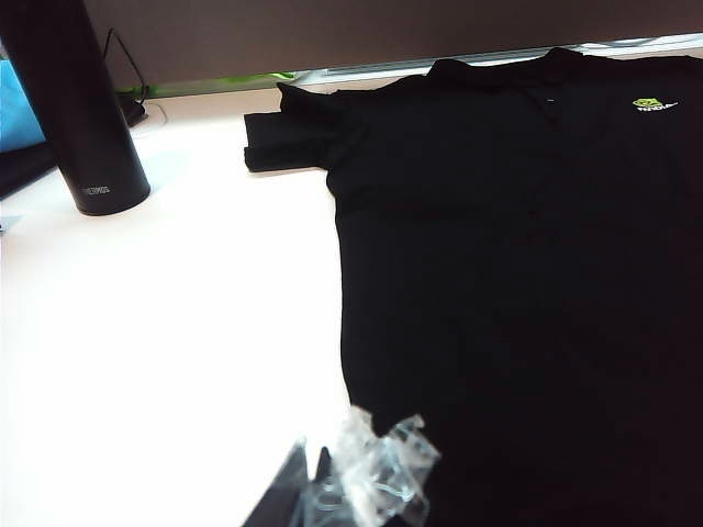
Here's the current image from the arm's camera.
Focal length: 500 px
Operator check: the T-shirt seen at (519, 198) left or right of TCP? With the gripper as reference, the T-shirt sits to the right.
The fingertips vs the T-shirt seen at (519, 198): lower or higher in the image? The fingertips are lower in the image.
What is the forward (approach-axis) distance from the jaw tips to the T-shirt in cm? Looking down the gripper's axis, the fingertips are behind the T-shirt by 29.8cm.
